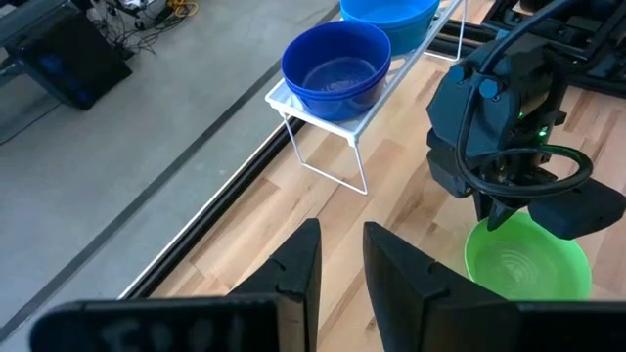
Q: What about the green bowl at (523, 258), within 30 centimeters of the jaw tips? Answer yes or no.
A: No.
Q: What about the purple bowl at (337, 63), within 20 centimeters of the jaw tips? Answer yes or no.
A: No.
